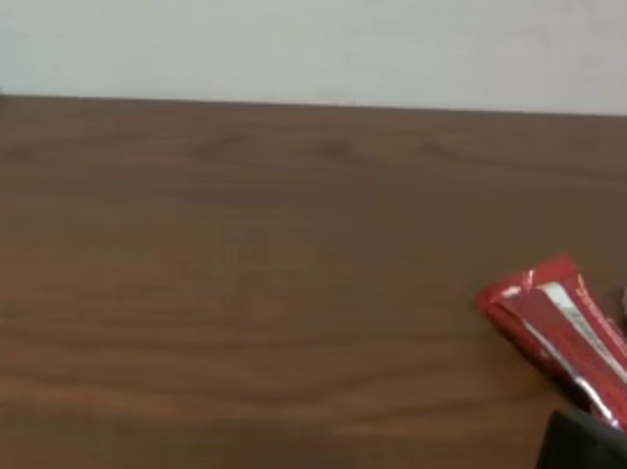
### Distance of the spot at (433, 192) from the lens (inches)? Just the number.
20.1

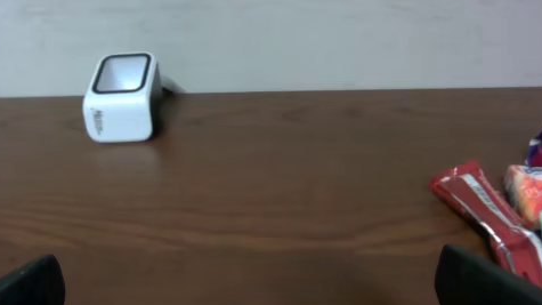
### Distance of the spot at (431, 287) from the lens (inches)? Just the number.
11.4

